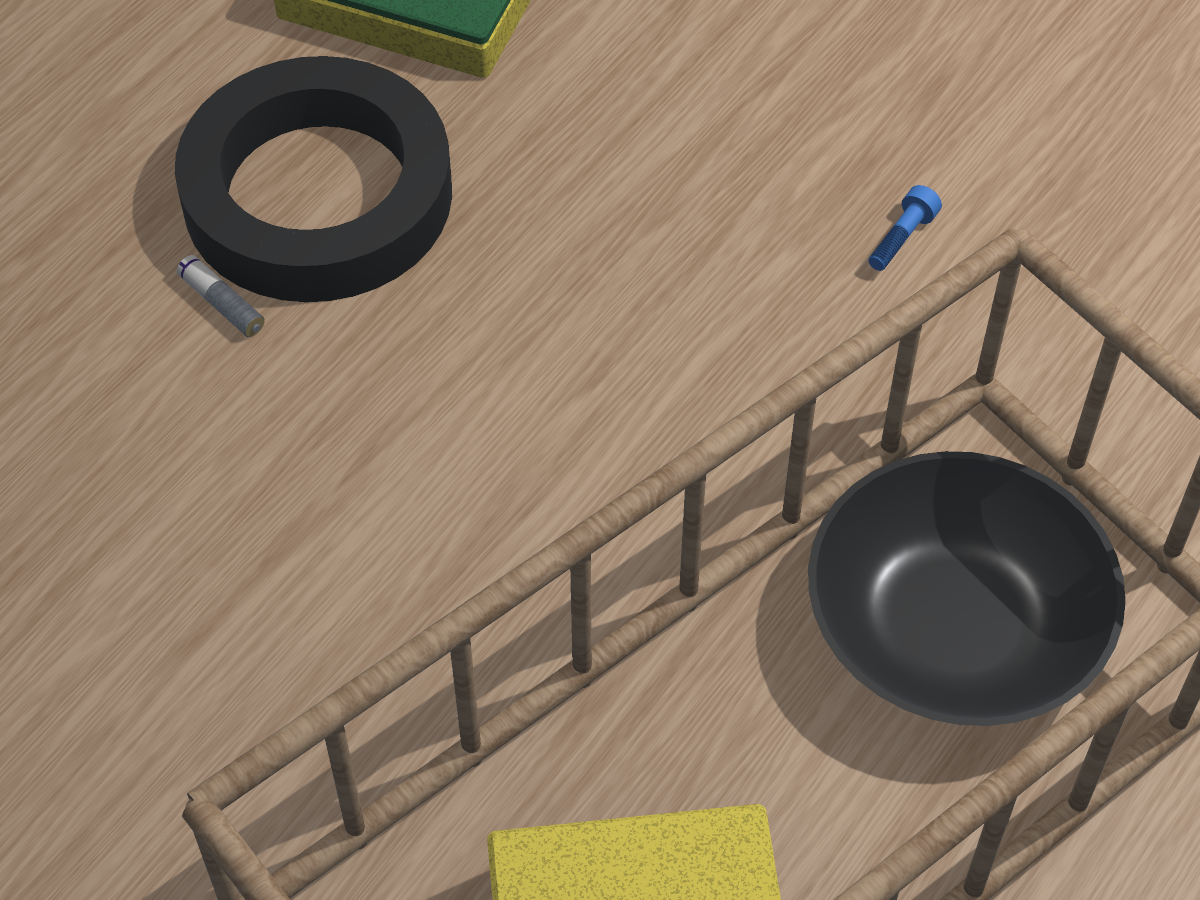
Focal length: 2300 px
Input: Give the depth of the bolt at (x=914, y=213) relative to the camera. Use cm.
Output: 95.1cm
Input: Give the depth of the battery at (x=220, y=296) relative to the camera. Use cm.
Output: 92.9cm
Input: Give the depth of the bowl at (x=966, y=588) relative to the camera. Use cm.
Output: 86.1cm
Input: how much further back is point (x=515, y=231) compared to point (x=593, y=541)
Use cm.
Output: 20.1cm
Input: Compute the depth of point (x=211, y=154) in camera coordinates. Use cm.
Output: 95.2cm
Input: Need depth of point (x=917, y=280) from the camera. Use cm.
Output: 94.6cm
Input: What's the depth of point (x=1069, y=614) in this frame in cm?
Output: 84.8cm
